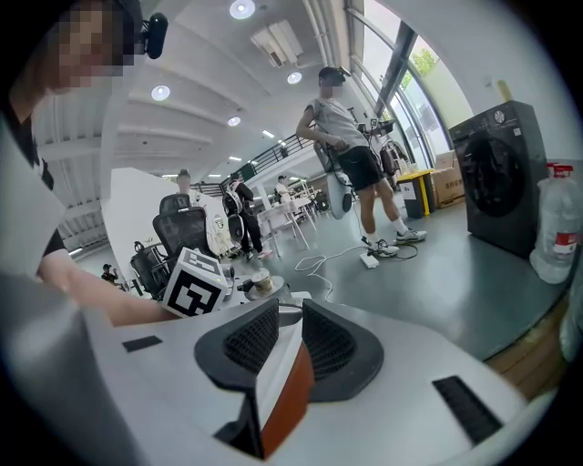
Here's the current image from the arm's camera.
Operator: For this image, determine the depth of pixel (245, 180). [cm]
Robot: That's 688.9 centimetres.
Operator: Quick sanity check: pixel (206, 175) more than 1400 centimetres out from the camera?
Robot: No
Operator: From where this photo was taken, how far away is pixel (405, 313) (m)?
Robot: Somewhere near 0.511 metres.
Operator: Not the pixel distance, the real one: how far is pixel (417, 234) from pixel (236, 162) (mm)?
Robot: roughly 7808 millimetres
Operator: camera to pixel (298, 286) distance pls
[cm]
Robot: Roughly 118.6 centimetres from the viewpoint.
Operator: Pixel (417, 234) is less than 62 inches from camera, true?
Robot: Yes
